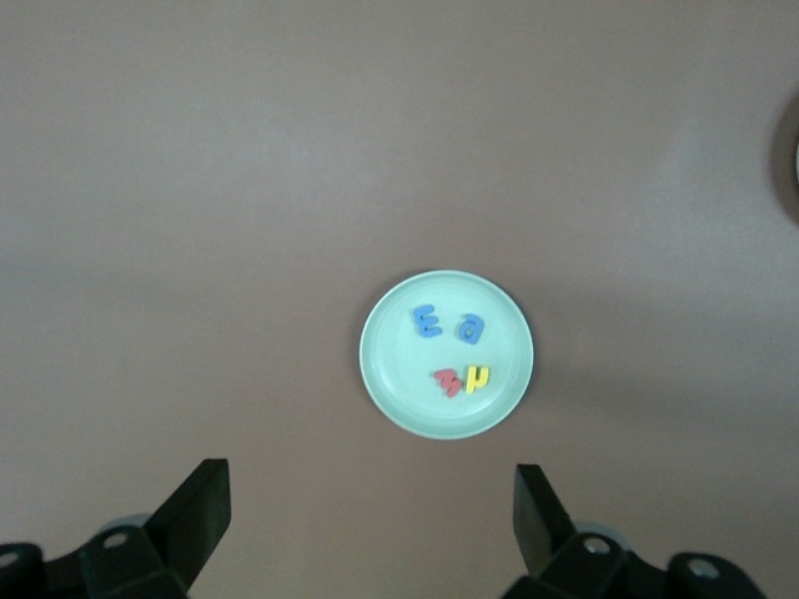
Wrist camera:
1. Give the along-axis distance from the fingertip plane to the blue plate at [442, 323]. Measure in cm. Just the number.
41.4
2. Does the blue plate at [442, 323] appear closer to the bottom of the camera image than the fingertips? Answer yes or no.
no
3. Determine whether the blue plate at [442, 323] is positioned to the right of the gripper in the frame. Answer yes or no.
yes
